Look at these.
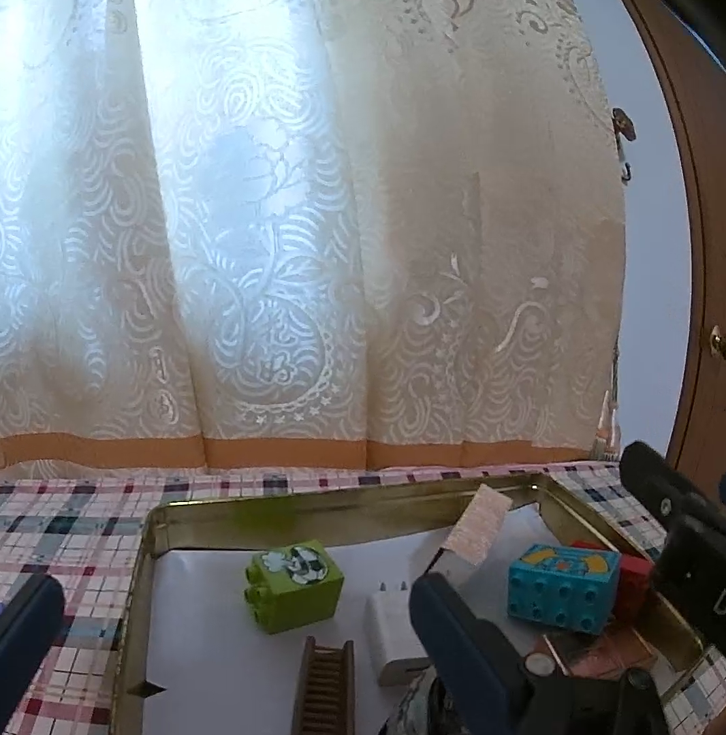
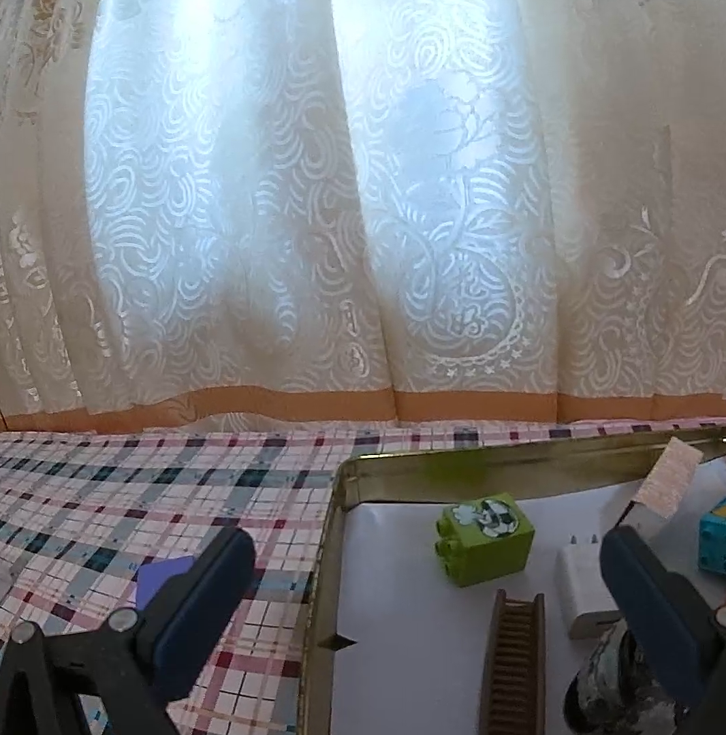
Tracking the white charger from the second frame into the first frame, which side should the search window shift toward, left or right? Left.
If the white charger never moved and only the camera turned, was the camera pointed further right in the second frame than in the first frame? No.
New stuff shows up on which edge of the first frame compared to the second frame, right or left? Right.
